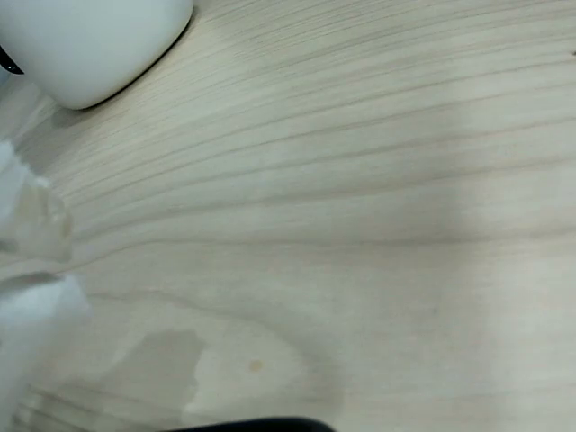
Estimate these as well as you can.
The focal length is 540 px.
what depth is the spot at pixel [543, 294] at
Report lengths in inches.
2.6
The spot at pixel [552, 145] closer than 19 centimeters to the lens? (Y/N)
Y
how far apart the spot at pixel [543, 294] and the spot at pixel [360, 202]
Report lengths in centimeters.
3.8
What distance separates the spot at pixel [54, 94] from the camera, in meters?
0.194
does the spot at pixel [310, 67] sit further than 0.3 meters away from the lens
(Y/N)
N
